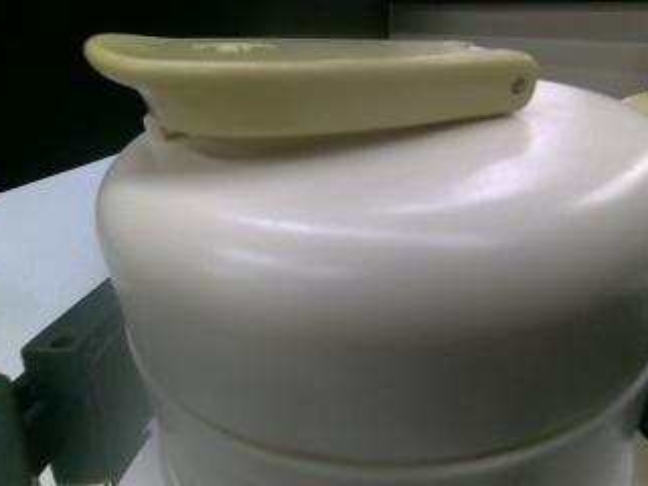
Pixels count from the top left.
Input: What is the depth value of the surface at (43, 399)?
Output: 63 mm
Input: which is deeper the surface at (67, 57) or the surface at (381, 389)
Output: the surface at (67, 57)
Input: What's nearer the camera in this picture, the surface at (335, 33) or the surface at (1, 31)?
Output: the surface at (1, 31)
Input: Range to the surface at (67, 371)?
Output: 62 mm
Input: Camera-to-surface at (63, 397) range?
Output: 63 mm
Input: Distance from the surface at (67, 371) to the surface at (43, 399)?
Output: 6 mm
